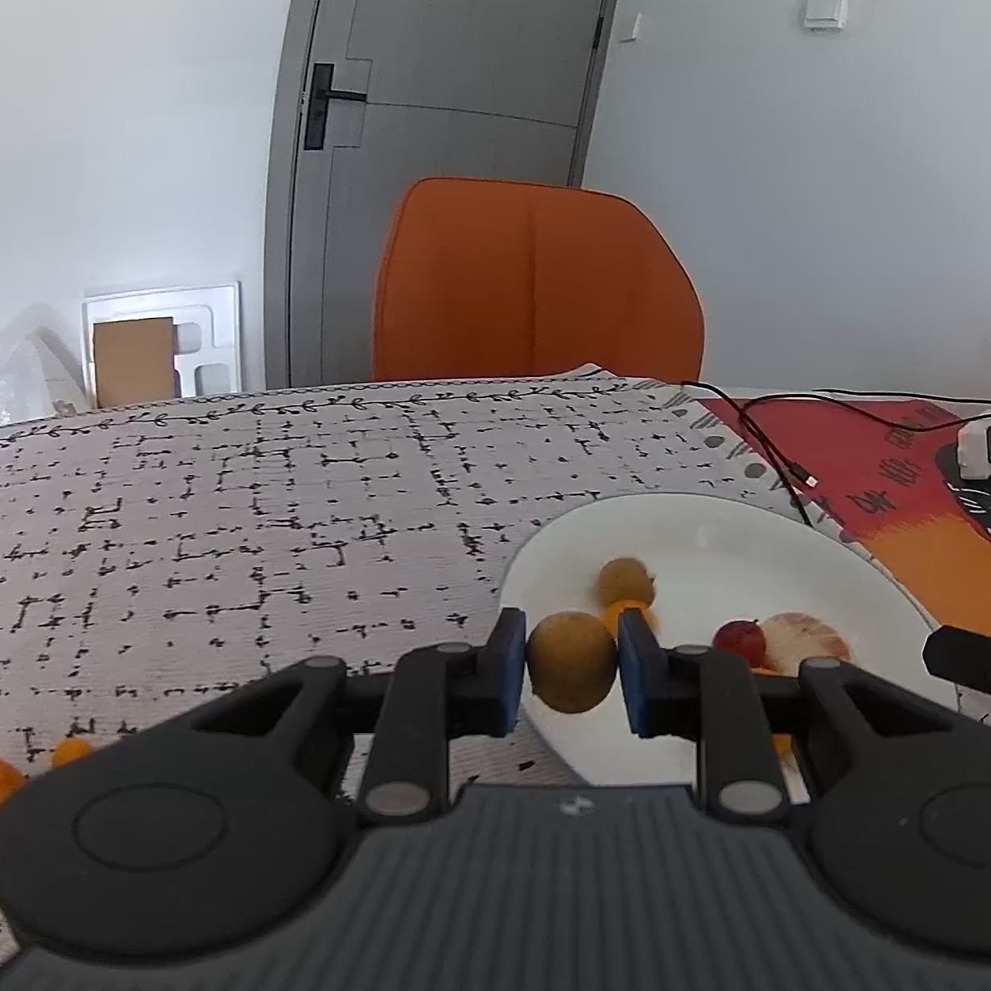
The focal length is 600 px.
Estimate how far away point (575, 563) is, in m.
0.276
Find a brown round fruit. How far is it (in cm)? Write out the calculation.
Pixel: (569, 645)
Edges: (571, 611), (571, 713)
Span in the image = 713 − 611 = 102 px
Actual span ≈ 2.3 cm
Depth = focal length × actual span / span in the image = 600 × 2.3 / 102 = 13.5 cm
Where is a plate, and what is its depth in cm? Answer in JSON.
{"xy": [722, 558], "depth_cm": 31.2}
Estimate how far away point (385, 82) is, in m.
1.261
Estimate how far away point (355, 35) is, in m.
1.152
